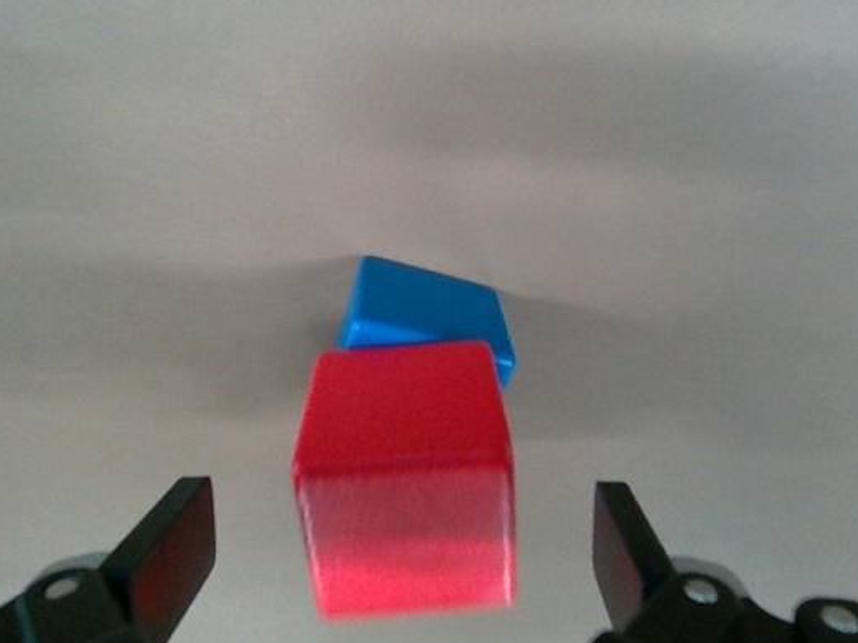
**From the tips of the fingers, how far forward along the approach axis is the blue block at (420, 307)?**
Approximately 0.041 m

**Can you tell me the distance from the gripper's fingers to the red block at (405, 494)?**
Approximately 0.021 m

